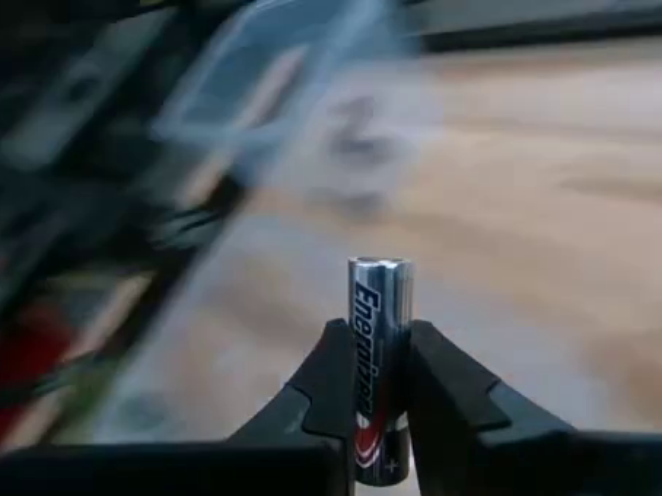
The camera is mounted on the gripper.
Figure out the distance from the fingertips to the silver-and-black battery near x=381, y=312.
15 millimetres

